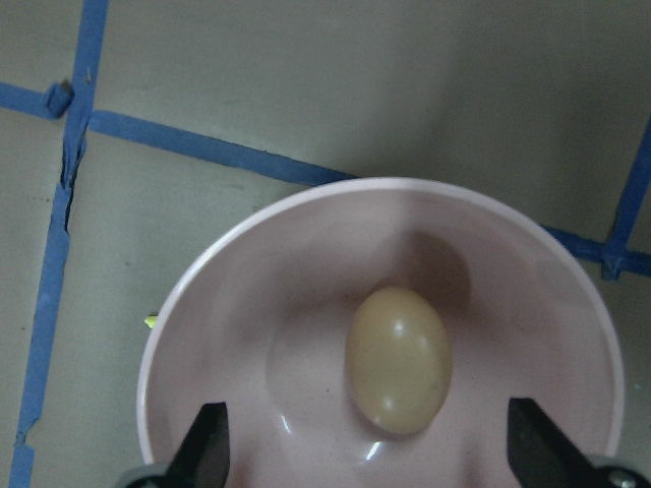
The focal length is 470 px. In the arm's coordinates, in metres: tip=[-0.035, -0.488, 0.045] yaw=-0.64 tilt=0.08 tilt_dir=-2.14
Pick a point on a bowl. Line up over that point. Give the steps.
Bowl: at (249, 332)
Where the gripper would land: (359, 380)
Offset right in the picture ≈ -0.045 m
Offset up in the picture ≈ 0.014 m
Picture right, in the arm's axes = (cos(yaw), sin(yaw)) = (cos(-0.64), sin(-0.64)) = (0.802, -0.597)
Picture up, in the arm's axes = (-sin(yaw), cos(yaw)) = (0.597, 0.802)
Move = offset right · picture right + offset up · picture up = -0.045 · (0.802, -0.597) + 0.014 · (0.597, 0.802) = (-0.028, 0.038) m
New position = tip + move = (-0.035, -0.488) + (-0.028, 0.038) = (-0.063, -0.450) m
Distance to move = √((-0.028)² + 0.038²) = 0.047 m
Already lined up (within 0.02 m)? 0.047 ≥ 0.02, so no
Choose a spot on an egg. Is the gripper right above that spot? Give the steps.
Egg: at (399, 355)
Where the gripper would land: (359, 380)
Offset right in the picture ≈ 0.015 m
Offset up in the picture ≈ 0.011 m
Picture right, in the arm's axes = (cos(yaw), sin(yaw)) = (cos(-0.64), sin(-0.64)) = (0.802, -0.597)
Picture up, in the arm's axes = (-sin(yaw), cos(yaw)) = (0.597, 0.802)
Move = offset right · picture right + offset up · picture up = 0.015 · (0.802, -0.597) + 0.011 · (0.597, 0.802) = (0.019, 0.000) m
New position = tip + move = (-0.035, -0.488) + (0.019, 0.000) = (-0.016, -0.488) m
Distance to move = √(0.019² + 0.000²) = 0.019 m
Lined up (within 0.02 m)? 0.019 < 0.02, so yes
